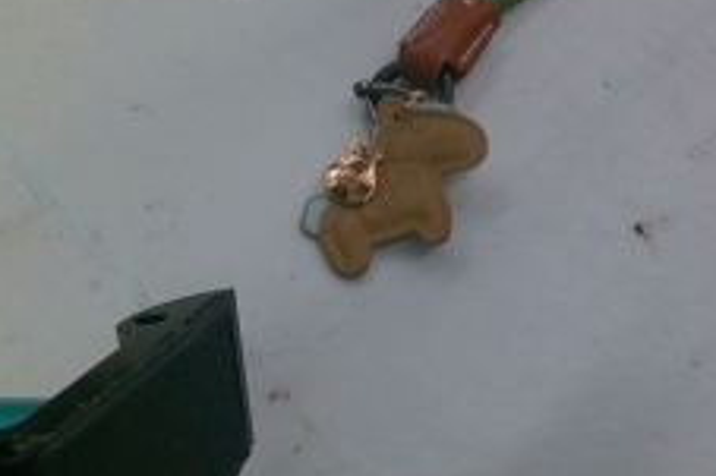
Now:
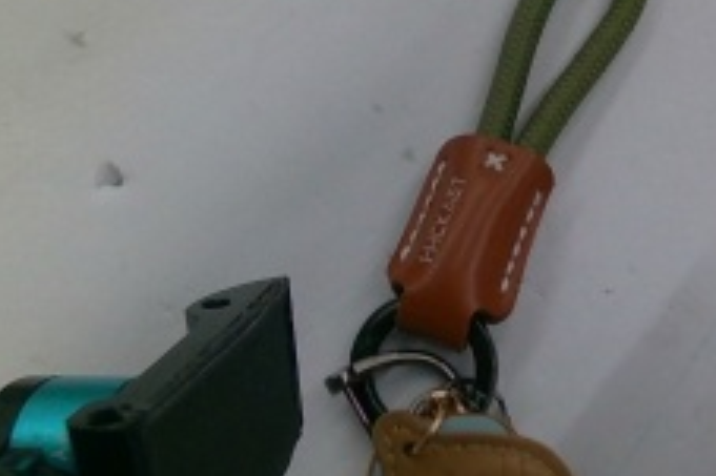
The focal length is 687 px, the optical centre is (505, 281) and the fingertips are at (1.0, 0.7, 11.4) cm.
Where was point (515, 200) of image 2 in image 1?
[477, 23]
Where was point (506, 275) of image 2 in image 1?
[465, 54]
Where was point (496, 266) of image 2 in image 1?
[460, 47]
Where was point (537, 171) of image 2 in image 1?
[492, 14]
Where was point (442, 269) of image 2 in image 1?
[429, 43]
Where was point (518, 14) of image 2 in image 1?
out of view
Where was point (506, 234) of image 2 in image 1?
[468, 36]
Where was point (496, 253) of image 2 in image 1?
[461, 42]
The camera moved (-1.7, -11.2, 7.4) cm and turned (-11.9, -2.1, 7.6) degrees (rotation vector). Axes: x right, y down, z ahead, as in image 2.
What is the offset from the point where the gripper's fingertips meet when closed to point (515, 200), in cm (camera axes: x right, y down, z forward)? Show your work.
Match in image 1: (477, 23)
Lens distortion: small
Corrected for the turn = (477, 23) rotated by (11.9, 2.1, -7.6) degrees = (453, -150)
Parallax in y = -150 - 200 = -350 px
Pixels from centre = -150 - 281 = -431 px
Depth = (focal length * move down - pixels from centre * move ahead) / parallax = (687 * (-11.2) - (-431) * 7.4) / (-350) = (-7694.4 - (-3189.4)) / (-350) = -4505 / (-350) = 12.9 cm
Right of the camera = (x - centre x) * depth / focal length = (515 - 505) * 12.9 / 687 = 0.2 cm
Down from the camera = (y - centre y) * depth / focal length = (200 - 281) * 12.9 / 687 = -1.5 cm
From the fingertips = (right, down, depth) - fingertips = (0.2, -1.5, 12.9) - (1.0, 0.7, 11.4) = (-0.8, -2.2, 1.5) cm
Between the fingers? no
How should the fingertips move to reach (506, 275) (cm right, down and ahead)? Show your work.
Match in image 1: (465, 54)
Lens distortion: small
Corrected for the turn = (465, 54) rotated by (11.9, 2.1, -7.6) degrees = (445, -111)
Parallax in y = -111 - 275 = -386 px
Pixels from centre = -111 - 281 = -392 px
Depth = (focal length * move down - pixels from centre * move ahead) / parallax = (687 * (-11.2) - (-392) * 7.4) / (-386) = (-7694.4 - (-2900.8)) / (-386) = -4793.6 / (-386) = 12.4 cm
Right of the camera = (x - centre x) * depth / focal length = (506 - 505) * 12.4 / 687 = 0.0 cm
Down from the camera = (y - centre y) * depth / focal length = (275 - 281) * 12.4 / 687 = -0.1 cm
From the fingertips = (right, down, depth) - fingertips = (0.0, -0.1, 12.4) - (1.0, 0.7, 11.4) = (-1.0, -0.8, 1.0) cm
Between the fingers? maybe
